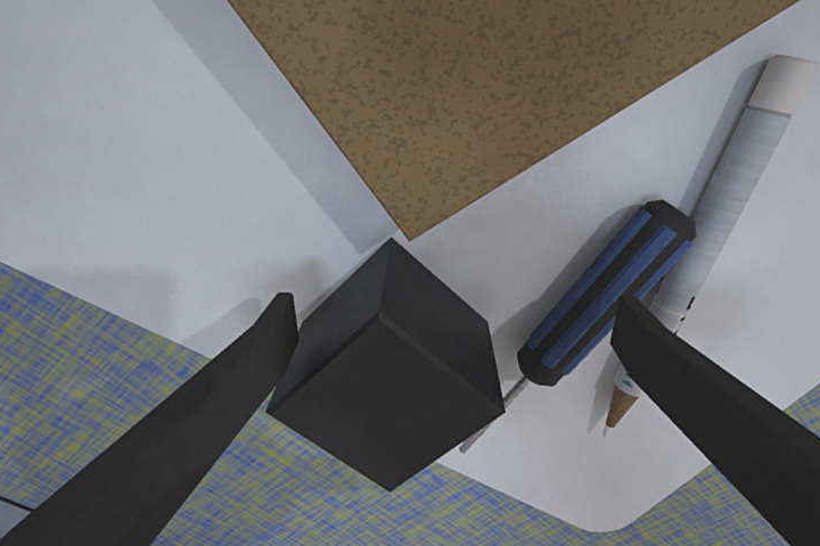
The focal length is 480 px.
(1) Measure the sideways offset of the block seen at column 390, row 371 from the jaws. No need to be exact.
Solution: Left by 0.02 m
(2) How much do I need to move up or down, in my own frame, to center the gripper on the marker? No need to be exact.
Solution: Up by 0.03 m
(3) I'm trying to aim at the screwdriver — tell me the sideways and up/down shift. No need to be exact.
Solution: Right by 0.05 m, up by 0.00 m
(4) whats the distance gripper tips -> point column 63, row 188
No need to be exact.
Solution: 0.13 m
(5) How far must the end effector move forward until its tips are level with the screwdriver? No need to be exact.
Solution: 0.01 m
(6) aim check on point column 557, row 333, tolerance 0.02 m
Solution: No
